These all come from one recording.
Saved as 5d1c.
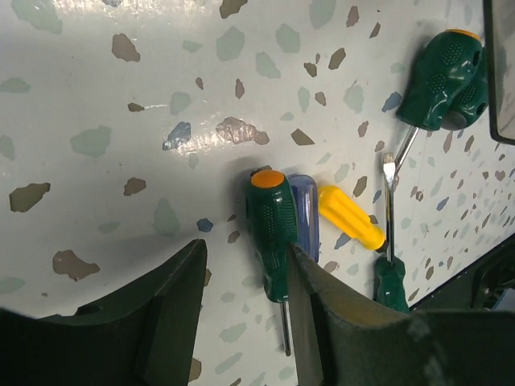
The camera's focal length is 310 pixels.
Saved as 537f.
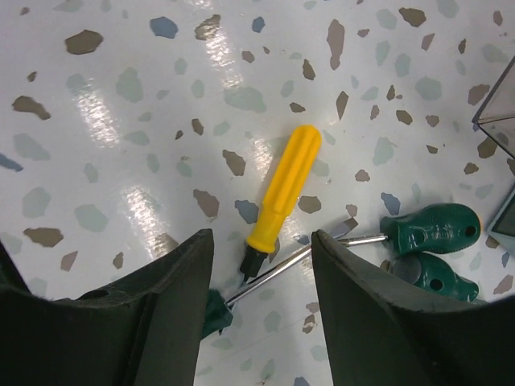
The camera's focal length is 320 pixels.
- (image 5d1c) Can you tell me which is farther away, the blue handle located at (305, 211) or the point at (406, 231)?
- That would be the point at (406, 231).
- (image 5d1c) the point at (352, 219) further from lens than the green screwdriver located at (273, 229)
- yes
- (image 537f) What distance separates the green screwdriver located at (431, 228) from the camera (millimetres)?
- Looks like 202 mm.
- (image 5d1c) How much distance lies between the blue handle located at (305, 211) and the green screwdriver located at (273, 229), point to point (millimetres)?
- Approximately 26 mm.
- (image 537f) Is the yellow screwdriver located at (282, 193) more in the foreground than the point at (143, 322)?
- no
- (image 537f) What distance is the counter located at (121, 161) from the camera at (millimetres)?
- It's 188 mm away.
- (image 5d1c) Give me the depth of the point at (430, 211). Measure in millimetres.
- 295 mm or so.
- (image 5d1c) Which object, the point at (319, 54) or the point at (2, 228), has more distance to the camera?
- The point at (319, 54) lies farther out.
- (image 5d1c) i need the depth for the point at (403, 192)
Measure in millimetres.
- I'd say 258 mm.
